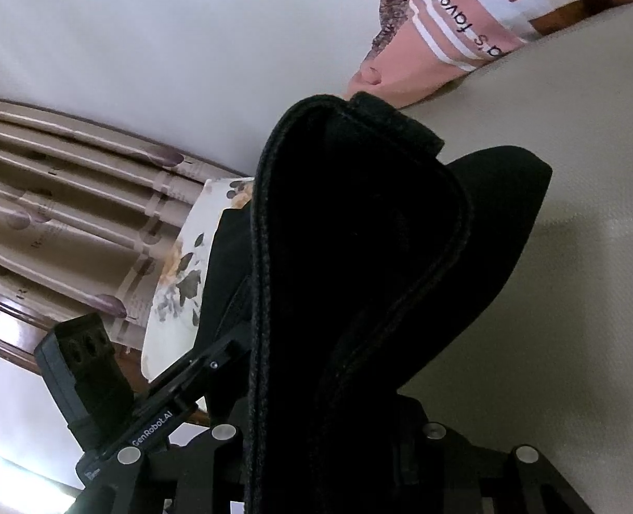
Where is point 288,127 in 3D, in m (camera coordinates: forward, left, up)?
(0.073, 0.007, 0.031)

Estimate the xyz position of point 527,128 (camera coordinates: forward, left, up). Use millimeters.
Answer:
(190, -155, 101)

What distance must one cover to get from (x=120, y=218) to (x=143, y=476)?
1171 millimetres

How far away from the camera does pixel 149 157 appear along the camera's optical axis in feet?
3.20

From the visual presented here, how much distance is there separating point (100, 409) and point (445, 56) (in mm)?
426

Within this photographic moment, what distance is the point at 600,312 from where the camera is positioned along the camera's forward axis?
0.11 m

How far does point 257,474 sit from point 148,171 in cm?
117.8

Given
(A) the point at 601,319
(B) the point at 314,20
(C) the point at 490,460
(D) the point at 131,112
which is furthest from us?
(D) the point at 131,112

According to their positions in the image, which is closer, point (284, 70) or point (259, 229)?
point (259, 229)

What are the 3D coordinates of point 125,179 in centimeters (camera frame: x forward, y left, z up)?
(99.5, 68.5, 29.7)

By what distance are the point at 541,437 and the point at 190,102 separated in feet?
3.00

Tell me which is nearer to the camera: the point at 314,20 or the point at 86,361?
the point at 86,361

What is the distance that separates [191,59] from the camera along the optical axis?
0.59 m

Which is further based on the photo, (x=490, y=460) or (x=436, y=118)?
(x=436, y=118)

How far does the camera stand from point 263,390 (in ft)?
0.23

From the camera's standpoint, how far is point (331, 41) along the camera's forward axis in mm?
507

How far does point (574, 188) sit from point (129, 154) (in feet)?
3.93

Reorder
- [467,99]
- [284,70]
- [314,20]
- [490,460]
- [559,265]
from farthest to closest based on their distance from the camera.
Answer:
[284,70], [314,20], [467,99], [559,265], [490,460]

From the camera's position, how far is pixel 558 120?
16.4 cm

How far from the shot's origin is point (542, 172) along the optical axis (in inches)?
3.70

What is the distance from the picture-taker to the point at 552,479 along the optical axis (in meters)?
0.05

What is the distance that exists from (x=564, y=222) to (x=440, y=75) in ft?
0.79

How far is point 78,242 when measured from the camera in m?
0.91
